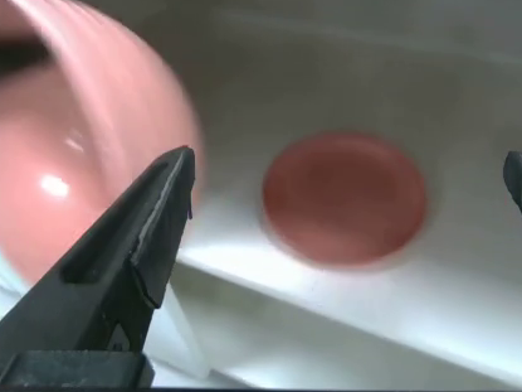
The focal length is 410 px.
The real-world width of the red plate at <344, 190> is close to 17 centimetres.
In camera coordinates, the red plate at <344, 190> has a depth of 43 centimetres.
